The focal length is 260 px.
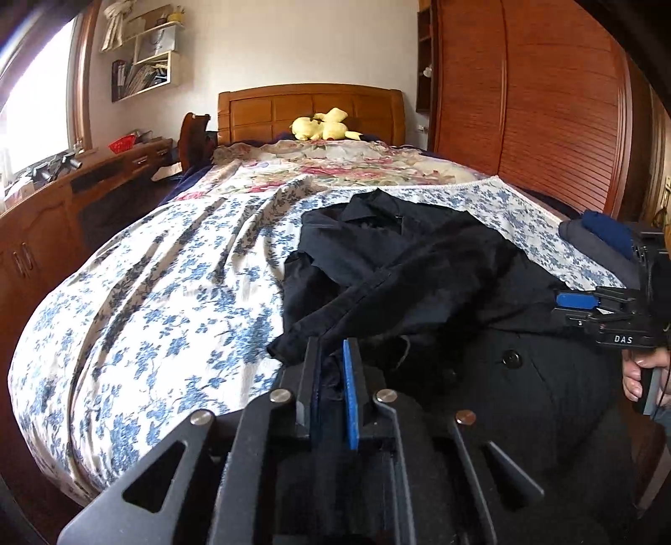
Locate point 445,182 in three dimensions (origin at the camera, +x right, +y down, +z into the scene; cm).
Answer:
(44.7, -38.9, 91.7)

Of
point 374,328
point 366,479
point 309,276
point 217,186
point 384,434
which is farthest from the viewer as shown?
point 217,186

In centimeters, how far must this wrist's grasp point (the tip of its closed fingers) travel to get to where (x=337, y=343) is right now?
8.9

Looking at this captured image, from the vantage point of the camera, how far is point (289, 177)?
0.94 meters

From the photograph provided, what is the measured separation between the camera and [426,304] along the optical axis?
0.27m

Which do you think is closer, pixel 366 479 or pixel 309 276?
pixel 366 479

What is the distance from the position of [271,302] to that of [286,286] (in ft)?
0.09

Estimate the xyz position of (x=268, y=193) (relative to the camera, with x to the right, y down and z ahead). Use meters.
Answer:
(-0.199, -0.258, 0.736)

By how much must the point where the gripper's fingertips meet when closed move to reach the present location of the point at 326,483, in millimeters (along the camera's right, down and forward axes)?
(-5, 104, 4)

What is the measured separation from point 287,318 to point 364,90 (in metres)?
2.07

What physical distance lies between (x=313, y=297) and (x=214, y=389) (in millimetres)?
151

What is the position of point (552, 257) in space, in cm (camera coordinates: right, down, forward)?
(51.4, -5.0, 44.2)

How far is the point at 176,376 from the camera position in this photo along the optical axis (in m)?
0.20

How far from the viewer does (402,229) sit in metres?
0.50

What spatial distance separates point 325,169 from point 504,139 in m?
0.93

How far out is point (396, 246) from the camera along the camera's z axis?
417mm

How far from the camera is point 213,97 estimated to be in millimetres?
1464

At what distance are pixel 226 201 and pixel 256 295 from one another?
0.48 metres

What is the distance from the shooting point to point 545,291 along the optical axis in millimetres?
275

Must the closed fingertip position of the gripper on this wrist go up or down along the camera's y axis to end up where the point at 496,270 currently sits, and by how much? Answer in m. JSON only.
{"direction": "up", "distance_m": 0.048}

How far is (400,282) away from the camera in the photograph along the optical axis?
27.8 centimetres

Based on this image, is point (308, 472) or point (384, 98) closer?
point (308, 472)

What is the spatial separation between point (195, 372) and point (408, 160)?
4.692 feet

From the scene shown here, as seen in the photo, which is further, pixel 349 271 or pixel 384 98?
pixel 384 98

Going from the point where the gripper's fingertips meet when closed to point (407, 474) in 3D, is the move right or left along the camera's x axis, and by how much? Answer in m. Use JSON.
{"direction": "right", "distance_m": 0.017}

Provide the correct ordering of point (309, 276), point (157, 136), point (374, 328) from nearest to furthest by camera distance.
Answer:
1. point (374, 328)
2. point (309, 276)
3. point (157, 136)

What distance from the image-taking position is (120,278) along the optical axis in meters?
0.35
